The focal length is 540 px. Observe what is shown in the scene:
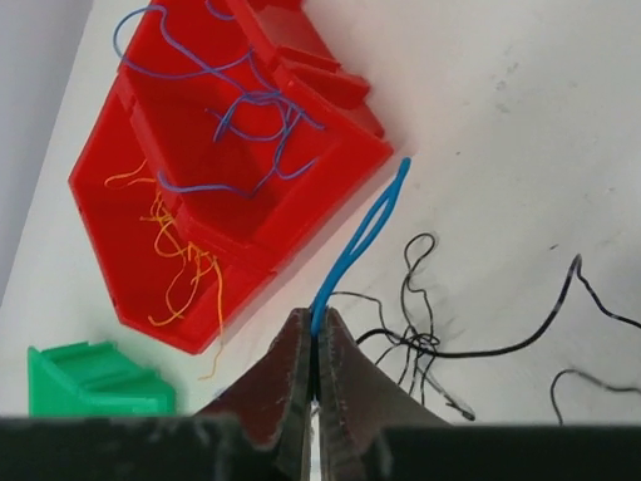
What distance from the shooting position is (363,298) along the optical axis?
344 mm

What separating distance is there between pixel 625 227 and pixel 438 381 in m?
0.130

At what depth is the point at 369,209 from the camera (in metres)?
0.318

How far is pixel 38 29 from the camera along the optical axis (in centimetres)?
59.6

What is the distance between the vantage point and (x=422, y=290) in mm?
314

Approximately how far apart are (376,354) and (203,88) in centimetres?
23.4

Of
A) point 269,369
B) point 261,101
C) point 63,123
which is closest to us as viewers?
point 269,369

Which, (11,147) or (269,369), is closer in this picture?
(269,369)

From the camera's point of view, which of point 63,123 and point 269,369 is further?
point 63,123

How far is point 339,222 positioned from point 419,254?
0.064 metres

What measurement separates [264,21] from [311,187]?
0.102 metres

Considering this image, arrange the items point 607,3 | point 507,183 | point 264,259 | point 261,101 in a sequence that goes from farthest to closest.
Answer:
1. point 261,101
2. point 264,259
3. point 507,183
4. point 607,3

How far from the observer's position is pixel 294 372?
94 millimetres

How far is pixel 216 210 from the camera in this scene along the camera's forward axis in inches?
13.65

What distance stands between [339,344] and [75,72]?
626 millimetres

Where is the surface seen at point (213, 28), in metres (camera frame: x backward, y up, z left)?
(-0.372, 0.145, 0.073)

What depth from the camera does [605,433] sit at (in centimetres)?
3.2

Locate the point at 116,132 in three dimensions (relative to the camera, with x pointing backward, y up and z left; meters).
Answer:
(-0.420, 0.083, 0.158)

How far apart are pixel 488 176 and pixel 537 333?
0.274ft

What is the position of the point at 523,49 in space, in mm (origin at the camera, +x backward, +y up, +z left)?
(-266, 94, -100)

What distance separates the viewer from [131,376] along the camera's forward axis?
0.499 meters

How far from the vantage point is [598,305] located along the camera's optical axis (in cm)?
24.8

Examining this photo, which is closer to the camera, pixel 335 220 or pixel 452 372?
pixel 452 372
